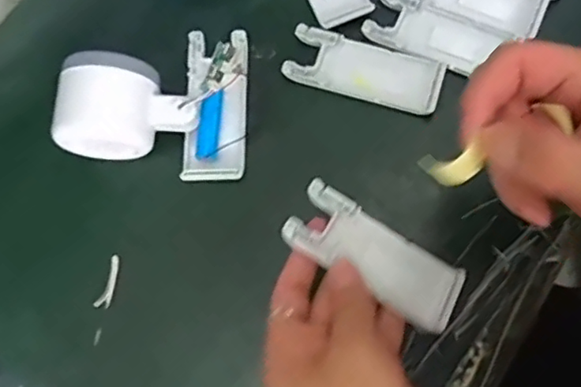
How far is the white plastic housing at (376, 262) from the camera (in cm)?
34.4
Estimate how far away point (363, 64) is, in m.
0.400
